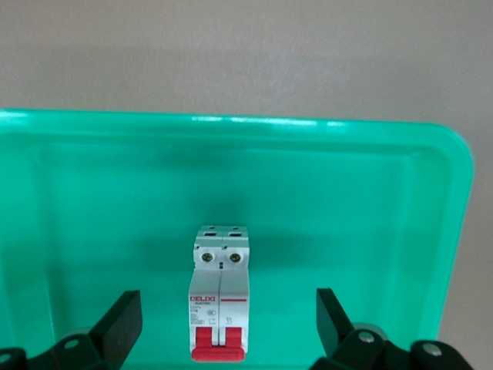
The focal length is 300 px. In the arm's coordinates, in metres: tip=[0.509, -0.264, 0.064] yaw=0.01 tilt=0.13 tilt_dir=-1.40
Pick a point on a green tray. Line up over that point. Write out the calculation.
Green tray: at (351, 206)
Going straight down, the gripper lands at: (229, 277)
Gap right in the image ≈ 0.094 m
Gap up in the image ≈ 0.026 m
Image right, in the arm's axes = (cos(yaw), sin(yaw)) = (cos(0.01), sin(0.01)) = (1.000, 0.010)
Image up, in the arm's axes = (-sin(yaw), cos(yaw)) = (-0.010, 1.000)
Move = gap right × image right + gap up × image up = 0.094 × (1.000, 0.010) + 0.026 × (-0.010, 1.000) = (0.094, 0.027) m
Target = tip + move = (0.509, -0.264) + (0.094, 0.027) = (0.603, -0.237) m
Distance to move = √(0.094² + 0.027²) = 0.098 m
Lined up before the move (within 0.02 m)? 0.098 ≥ 0.02, so no
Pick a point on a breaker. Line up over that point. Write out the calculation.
Breaker: at (219, 287)
Going straight down, the gripper lands at: (229, 277)
Gap right in the image ≈ -0.005 m
Gap up in the image ≈ -0.004 m
Image right, in the arm's axes = (cos(yaw), sin(yaw)) = (cos(0.01), sin(0.01)) = (1.000, 0.010)
Image up, in the arm's axes = (-sin(yaw), cos(yaw)) = (-0.010, 1.000)
Move = gap right × image right + gap up × image up = -0.005 × (1.000, 0.010) + (-0.004) × (-0.010, 1.000) = (-0.005, -0.004) m
Target = tip + move = (0.509, -0.264) + (-0.005, -0.004) = (0.504, -0.268) m
Distance to move = √((-0.005)² + (-0.004)²) = 0.006 m
Lined up before the move (within 0.02 m)? 0.006 < 0.02, so yes
